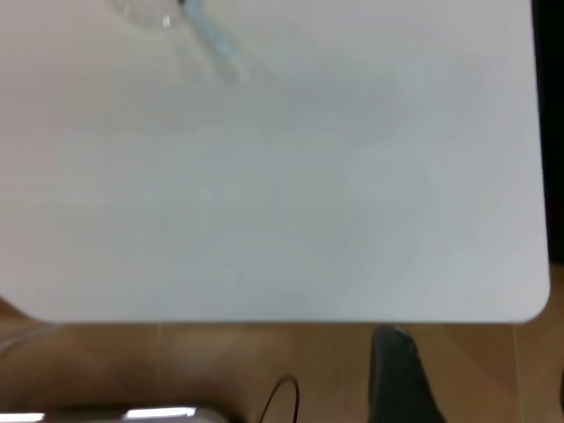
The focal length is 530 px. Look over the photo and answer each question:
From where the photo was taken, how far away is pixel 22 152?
427 millimetres

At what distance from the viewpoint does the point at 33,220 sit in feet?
1.38

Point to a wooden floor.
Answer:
[220,362]

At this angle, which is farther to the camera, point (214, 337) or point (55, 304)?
point (214, 337)

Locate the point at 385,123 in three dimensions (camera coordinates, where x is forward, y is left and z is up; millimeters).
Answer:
(452, -91, 79)

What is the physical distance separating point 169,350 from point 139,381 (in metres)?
0.04

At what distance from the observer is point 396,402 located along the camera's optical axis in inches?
3.64

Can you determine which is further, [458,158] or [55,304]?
[458,158]

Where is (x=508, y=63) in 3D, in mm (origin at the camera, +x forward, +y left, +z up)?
(466, -199, 132)

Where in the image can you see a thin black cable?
(297, 393)

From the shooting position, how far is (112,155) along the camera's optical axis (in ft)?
1.42

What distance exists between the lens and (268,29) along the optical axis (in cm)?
45.6

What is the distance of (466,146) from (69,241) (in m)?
0.33

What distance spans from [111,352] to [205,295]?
0.349 feet

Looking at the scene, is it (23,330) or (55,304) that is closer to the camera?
(55,304)

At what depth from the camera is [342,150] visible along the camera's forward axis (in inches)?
17.57

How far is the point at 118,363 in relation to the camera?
0.46 metres

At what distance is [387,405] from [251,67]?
395 mm

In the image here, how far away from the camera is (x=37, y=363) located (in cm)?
45.5
